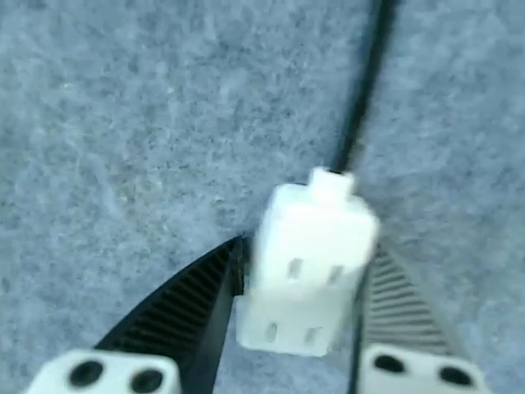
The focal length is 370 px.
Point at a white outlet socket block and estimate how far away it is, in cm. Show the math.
Position in the image: (316, 237)
Edges: (310, 287), (323, 169)
Size in the image = √((323 - 310)² + (287 - 169)²) = 119 px
Actual size ≈ 3.4 cm
Distance from the camera = focal length · actual size / size in the image = 370 · 3.4 / 119 = 10.6 cm
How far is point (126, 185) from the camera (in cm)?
10.8
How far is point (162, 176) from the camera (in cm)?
10.7
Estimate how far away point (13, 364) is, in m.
0.14
